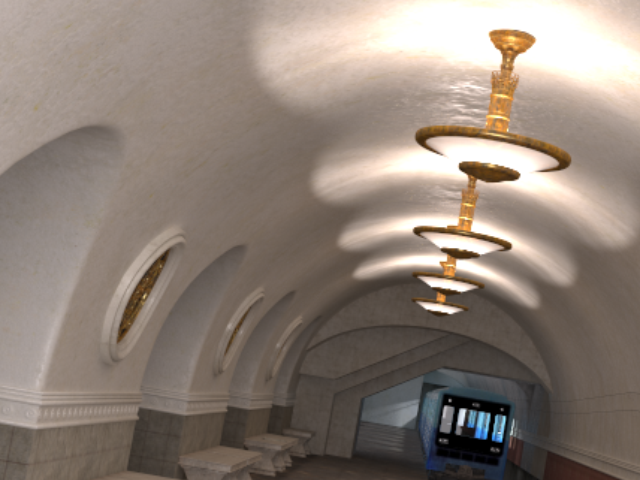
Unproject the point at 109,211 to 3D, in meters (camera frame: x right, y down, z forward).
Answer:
(-1.37, -0.18, 8.92)

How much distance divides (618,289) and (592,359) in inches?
200

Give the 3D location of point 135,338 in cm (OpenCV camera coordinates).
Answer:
(-153, 83, 1117)

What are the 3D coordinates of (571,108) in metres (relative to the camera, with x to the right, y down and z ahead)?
(1.90, -0.99, 9.94)

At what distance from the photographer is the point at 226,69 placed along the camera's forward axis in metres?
8.21

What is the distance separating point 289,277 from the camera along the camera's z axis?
59.4 feet

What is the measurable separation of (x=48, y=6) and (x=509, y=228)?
11579mm

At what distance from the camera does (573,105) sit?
32.3 feet

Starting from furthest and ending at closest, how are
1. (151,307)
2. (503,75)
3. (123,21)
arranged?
(151,307) > (503,75) > (123,21)

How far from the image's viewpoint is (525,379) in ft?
97.3

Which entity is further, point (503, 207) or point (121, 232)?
point (503, 207)

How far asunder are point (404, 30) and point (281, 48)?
32.0 inches

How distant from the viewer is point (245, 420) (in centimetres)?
2098

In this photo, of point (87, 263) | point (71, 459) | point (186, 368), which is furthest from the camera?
point (186, 368)

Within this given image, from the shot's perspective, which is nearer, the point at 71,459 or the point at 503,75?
the point at 503,75

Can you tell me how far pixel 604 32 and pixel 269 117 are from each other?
282cm

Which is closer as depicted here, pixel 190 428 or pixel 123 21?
pixel 123 21

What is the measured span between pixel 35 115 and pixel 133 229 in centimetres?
307

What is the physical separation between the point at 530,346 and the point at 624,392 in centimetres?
922

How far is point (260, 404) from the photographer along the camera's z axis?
22509 millimetres

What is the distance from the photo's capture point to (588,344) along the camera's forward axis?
20.0 meters

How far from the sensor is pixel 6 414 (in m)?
9.12

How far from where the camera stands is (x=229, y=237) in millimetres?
12808
